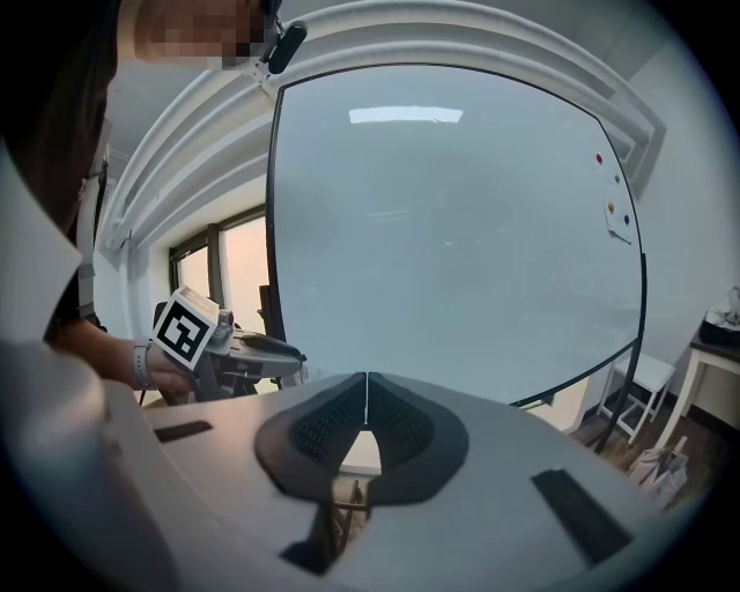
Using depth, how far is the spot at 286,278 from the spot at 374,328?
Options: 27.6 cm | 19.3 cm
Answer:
19.3 cm
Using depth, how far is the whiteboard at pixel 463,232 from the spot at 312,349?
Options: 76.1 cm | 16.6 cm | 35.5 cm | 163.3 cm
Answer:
35.5 cm
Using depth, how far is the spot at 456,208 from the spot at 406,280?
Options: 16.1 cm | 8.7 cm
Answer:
16.1 cm
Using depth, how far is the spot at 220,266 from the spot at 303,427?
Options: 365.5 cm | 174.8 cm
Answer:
174.8 cm
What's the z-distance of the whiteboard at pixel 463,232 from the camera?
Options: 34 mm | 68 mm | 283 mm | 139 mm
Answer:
283 mm
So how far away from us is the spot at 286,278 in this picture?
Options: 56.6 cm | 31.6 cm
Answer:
31.6 cm
